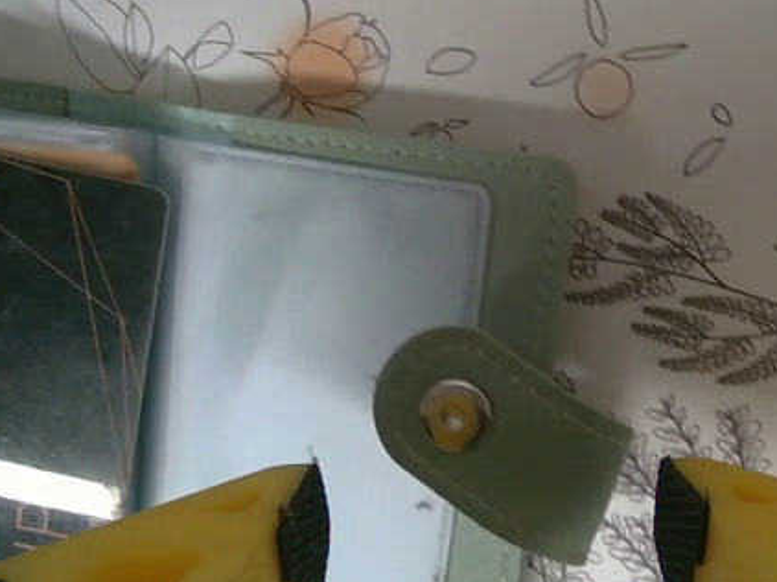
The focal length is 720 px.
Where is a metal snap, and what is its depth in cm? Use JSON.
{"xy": [455, 409], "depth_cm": 10.3}
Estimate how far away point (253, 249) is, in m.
0.124
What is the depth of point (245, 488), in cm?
8.1
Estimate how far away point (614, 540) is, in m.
0.122
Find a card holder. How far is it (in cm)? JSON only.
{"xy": [324, 247], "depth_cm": 12.2}
